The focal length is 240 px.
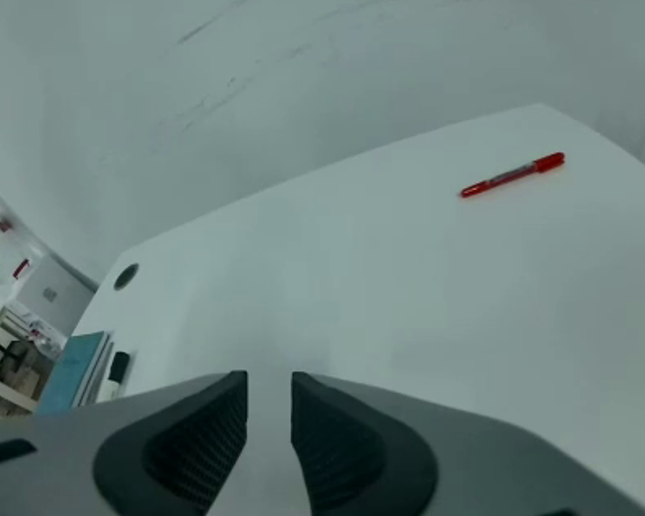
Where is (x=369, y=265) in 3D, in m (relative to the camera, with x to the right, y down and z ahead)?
(0.043, 0.007, 0.229)

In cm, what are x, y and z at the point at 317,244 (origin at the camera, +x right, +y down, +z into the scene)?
(-0.5, -1.5, 26.9)

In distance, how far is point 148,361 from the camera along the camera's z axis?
22.3 centimetres

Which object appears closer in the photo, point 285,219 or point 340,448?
point 340,448

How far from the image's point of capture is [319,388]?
97mm

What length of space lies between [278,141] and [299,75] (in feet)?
0.512

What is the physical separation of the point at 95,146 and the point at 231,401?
2.616 ft

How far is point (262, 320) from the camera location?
22.2 centimetres

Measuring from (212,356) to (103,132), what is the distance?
27.05 inches

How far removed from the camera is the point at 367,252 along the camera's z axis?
0.786 feet

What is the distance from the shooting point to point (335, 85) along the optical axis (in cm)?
45.7

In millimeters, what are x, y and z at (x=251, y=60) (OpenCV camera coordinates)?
(-127, -409, 406)

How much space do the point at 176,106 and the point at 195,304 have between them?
487 mm

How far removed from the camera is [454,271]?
197mm

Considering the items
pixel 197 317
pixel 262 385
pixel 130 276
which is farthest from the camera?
pixel 130 276

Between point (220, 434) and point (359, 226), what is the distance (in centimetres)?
22.9

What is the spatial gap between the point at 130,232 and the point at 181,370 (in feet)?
2.437

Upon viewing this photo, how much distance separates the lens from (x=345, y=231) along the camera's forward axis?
269 mm

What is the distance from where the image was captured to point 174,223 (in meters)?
0.672

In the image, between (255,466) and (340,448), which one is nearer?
(340,448)

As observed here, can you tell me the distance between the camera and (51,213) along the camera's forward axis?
587 mm

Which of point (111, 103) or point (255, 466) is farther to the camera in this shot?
point (111, 103)

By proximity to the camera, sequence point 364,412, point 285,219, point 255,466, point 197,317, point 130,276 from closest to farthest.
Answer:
point 364,412 < point 255,466 < point 197,317 < point 285,219 < point 130,276
